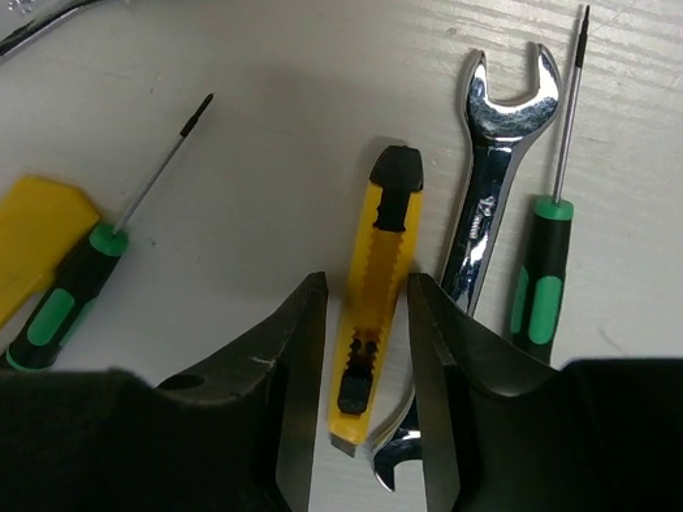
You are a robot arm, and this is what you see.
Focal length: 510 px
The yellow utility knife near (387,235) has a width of 0.6 in.
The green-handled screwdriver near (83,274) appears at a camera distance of 5.6 in.
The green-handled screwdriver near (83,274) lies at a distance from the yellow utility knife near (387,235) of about 3.4 in.
